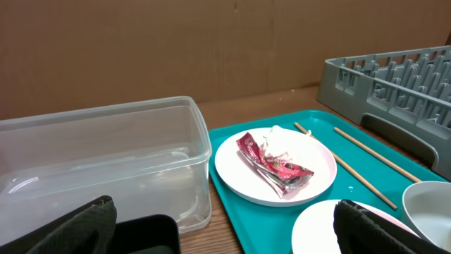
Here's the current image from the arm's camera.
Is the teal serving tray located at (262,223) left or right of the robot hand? right
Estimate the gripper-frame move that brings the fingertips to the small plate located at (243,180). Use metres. right by 0.026 metres, down by 0.151 metres, forward by 0.205 metres
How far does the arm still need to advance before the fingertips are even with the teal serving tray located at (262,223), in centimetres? approximately 13.3 centimetres
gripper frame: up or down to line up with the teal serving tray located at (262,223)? down
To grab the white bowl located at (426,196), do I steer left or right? right
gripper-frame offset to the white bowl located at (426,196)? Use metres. right by 0.243 metres, down by 0.123 metres, forward by 0.139 metres
